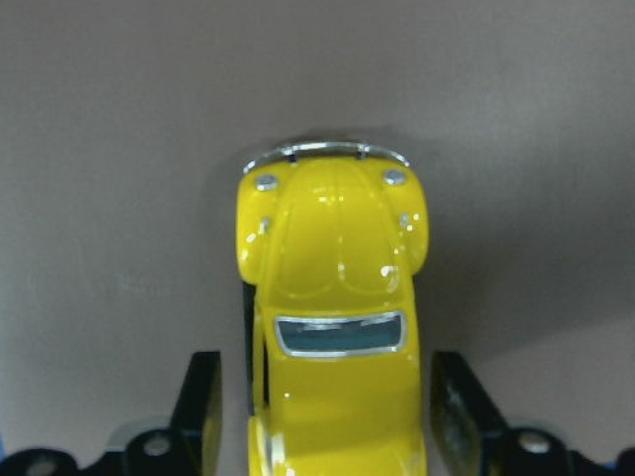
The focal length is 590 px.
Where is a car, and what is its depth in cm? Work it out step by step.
Location: (330, 220)
Edge pixels: (245, 307), (415, 307)
Size in pixels = 415 - 245 = 170 px
Real size ≈ 4.5 cm
Distance = focal length · real size / size in pixels = 590 · 4.5 / 170 = 15.6 cm
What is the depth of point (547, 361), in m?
0.176
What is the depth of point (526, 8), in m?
0.162
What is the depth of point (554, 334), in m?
0.175
